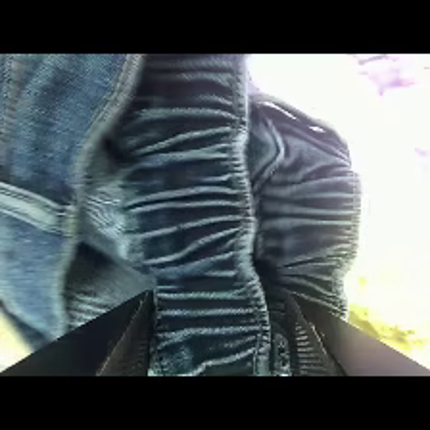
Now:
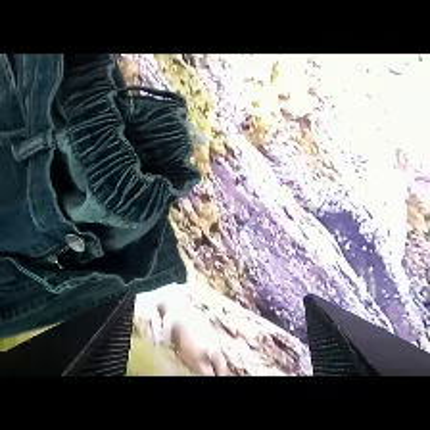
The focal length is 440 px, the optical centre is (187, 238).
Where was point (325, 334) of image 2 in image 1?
on the gripper
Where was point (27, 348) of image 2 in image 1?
on the gripper
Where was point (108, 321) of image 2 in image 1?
on the gripper
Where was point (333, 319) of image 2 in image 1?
on the gripper
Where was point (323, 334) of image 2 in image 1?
on the gripper
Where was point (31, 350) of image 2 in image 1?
on the gripper
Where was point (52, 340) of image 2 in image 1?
on the gripper
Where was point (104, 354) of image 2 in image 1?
on the gripper
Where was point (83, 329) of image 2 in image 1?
on the gripper
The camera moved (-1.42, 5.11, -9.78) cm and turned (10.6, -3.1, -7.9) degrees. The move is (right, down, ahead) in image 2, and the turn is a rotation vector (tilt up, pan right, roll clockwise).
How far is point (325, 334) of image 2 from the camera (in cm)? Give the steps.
In image 1: it moves with the camera, so can't triangulate
Depth: about 14.5 cm
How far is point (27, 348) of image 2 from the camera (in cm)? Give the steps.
In image 1: it moves with the camera, so can't triangulate
Depth: about 11.4 cm
